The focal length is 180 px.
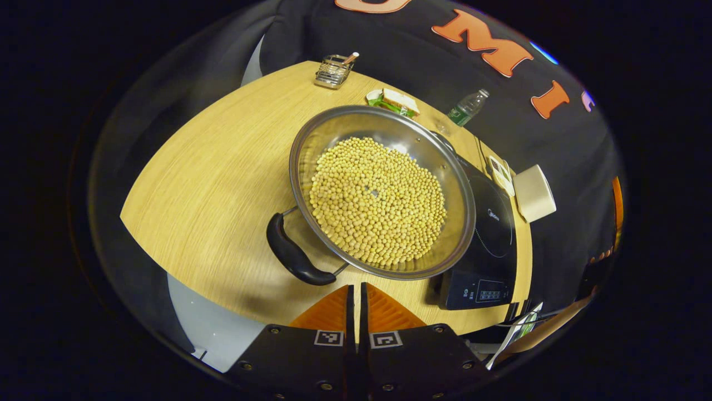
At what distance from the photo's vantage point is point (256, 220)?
0.181m

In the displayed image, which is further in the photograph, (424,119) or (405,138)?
(424,119)

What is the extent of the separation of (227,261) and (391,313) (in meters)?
0.174

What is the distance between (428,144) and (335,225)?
0.702ft

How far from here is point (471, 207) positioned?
223 millimetres

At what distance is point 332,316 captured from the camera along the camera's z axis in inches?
3.46

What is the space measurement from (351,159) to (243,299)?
0.821ft

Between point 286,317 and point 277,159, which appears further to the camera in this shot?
point 277,159

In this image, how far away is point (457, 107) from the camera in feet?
1.114

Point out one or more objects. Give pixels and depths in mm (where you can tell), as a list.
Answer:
- sandwich [396,101]: 335 mm
- steel pot [384,139]: 279 mm
- water bottle [468,107]
- black induction cooktop [492,245]: 237 mm
- wire holder [334,71]
- wooden table [211,184]: 174 mm

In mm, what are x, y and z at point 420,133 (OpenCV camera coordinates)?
(108, -131, 262)

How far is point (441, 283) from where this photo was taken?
0.718 feet

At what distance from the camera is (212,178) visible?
0.582 ft

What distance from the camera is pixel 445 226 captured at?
237 millimetres

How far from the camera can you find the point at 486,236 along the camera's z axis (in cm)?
24.2

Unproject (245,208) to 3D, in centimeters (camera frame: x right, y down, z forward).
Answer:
(-13.3, 0.8, 18.1)

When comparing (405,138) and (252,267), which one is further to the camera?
(405,138)

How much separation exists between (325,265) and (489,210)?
0.318m
